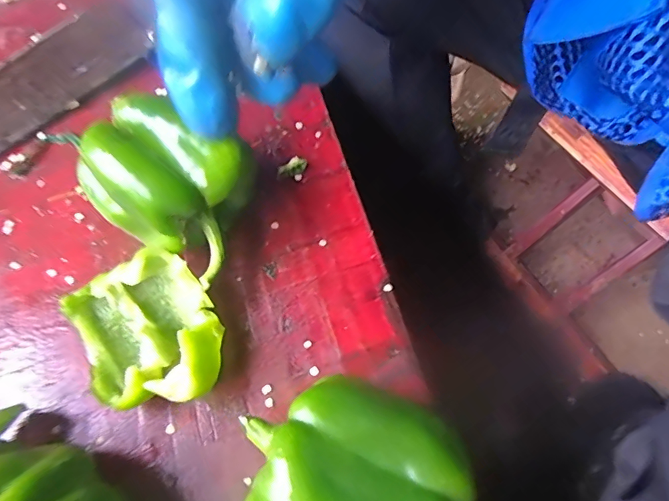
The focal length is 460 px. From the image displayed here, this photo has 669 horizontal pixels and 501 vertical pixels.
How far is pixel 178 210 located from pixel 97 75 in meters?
0.177

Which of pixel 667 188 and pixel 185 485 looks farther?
pixel 667 188

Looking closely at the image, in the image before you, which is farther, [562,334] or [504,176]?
[504,176]

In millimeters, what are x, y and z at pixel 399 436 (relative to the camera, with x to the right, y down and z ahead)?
(25, 73, 179)

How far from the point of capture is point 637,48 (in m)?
0.216

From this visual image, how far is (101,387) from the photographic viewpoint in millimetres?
226

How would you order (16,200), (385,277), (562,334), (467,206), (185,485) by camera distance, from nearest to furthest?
(185,485) < (385,277) < (16,200) < (562,334) < (467,206)

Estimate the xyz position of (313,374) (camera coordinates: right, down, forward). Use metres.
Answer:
(-0.011, 0.066, 0.243)

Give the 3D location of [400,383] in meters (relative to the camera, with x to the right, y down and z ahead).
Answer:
(0.034, 0.069, 0.238)

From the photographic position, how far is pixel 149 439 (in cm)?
23.2

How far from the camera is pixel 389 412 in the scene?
0.186 metres

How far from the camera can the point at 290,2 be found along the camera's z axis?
141 millimetres

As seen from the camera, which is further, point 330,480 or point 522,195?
point 522,195

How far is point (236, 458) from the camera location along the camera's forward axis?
0.226 metres

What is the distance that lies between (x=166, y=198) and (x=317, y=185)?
4.12 inches

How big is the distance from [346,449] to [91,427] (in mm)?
144

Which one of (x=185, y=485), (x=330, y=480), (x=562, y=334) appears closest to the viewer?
(x=330, y=480)

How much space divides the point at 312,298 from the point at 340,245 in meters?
0.037

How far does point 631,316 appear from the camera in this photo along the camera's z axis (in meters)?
0.627

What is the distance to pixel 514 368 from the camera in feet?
1.952

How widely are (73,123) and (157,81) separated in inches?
2.57

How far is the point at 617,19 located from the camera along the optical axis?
0.222m

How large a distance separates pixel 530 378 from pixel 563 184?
30.1 cm
